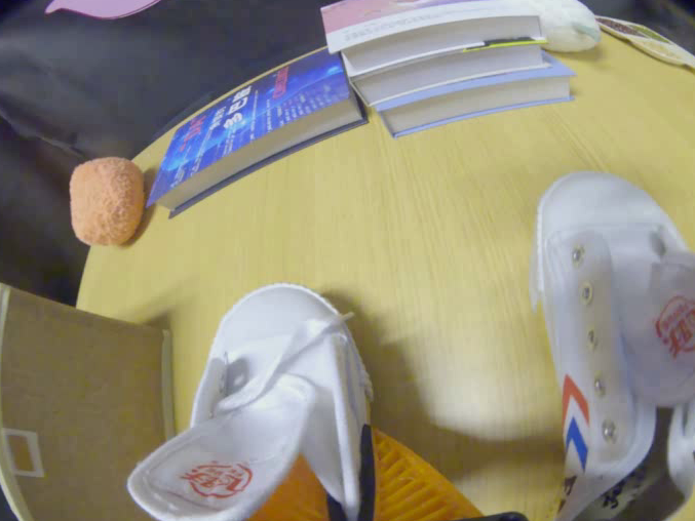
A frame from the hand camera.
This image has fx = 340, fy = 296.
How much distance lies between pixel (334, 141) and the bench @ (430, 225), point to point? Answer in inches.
~5.5 inches

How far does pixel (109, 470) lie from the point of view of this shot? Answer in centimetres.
~16.0 centimetres

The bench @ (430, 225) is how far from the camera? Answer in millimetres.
~212 millimetres

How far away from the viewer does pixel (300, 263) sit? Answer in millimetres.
~243 millimetres

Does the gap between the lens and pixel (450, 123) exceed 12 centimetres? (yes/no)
Yes

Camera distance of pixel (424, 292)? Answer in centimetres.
~19.4 centimetres

